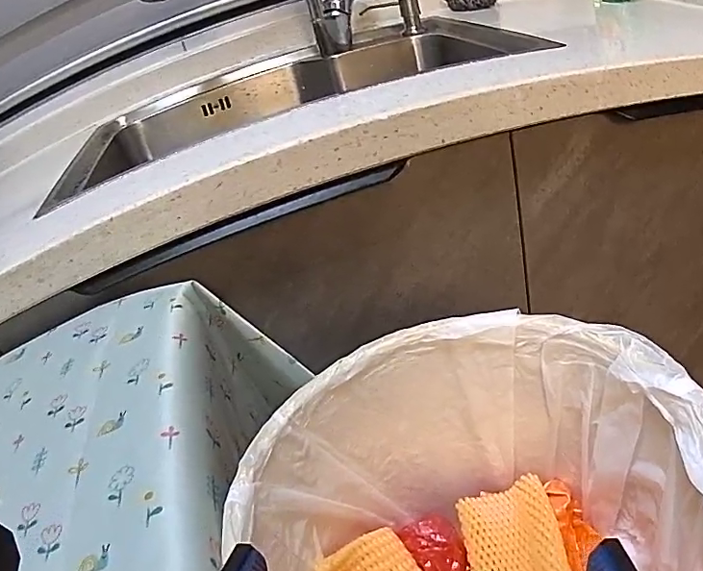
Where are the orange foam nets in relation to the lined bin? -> The orange foam nets are inside the lined bin.
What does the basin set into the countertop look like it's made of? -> Stainless steel
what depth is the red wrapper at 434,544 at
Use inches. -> ~14.6 in
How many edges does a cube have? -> 12 edges
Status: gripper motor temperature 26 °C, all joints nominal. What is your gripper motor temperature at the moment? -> 26 °C
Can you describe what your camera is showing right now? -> I see a kitchen counter with a sink and brown cabinets, and in front of them a bin with a white liner holding some colourful packaging, next to something covered in a pale blue flower and snail print.
